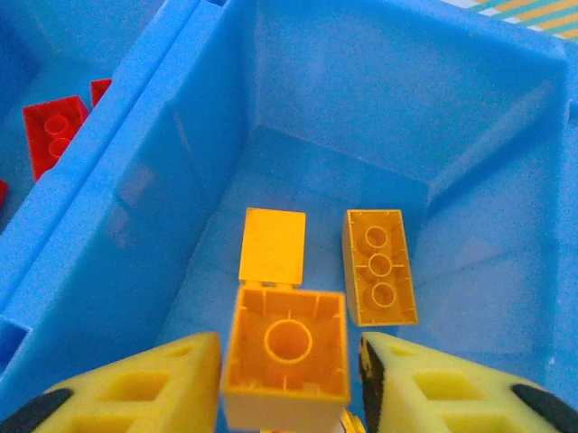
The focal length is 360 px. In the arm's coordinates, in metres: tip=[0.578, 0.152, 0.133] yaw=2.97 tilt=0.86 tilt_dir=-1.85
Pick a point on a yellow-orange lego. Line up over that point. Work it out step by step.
Yellow-orange lego: pixel (376, 257)
Where the gripper would land: (289, 351)
Error right in the picture ≈ 0.058 m
Error up in the picture ≈ 0.051 m
Picture right, in the arm's axes = (cos(yaw), sin(yaw)) = (cos(2.97), sin(2.97)) = (-0.985, 0.171)
Picture up, in the arm's axes = (-sin(yaw), cos(yaw)) = (-0.171, -0.985)
Move = error right · picture right + error up · picture up = 0.058 · (-0.985, 0.171) + 0.051 · (-0.171, -0.985) = (-0.066, -0.040) m
Goal = tip + move = (0.578, 0.152) + (-0.066, -0.040) = (0.512, 0.112) m
Distance to move = √((-0.066)² + (-0.040)²) = 0.077 m
Lined up already (within 0.02 m)? 0.077 ≥ 0.02, so no
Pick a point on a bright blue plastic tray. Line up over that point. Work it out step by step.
Bright blue plastic tray: pixel (426, 108)
Where the gripper would land: (289, 351)
Error right in the picture ≈ 0.074 m
Error up in the picture ≈ 0.113 m
Picture right, in the arm's axes = (cos(yaw), sin(yaw)) = (cos(2.97), sin(2.97)) = (-0.985, 0.171)
Picture up, in the arm's axes = (-sin(yaw), cos(yaw)) = (-0.171, -0.985)
Move = error right · picture right + error up · picture up = 0.074 · (-0.985, 0.171) + 0.113 · (-0.171, -0.985) = (-0.092, -0.099) m
Goal = tip + move = (0.578, 0.152) + (-0.092, -0.099) = (0.486, 0.053) m
Distance to move = √((-0.092)² + (-0.099)²) = 0.135 m
Lined up already (within 0.02 m)? 0.135 ≥ 0.02, so no
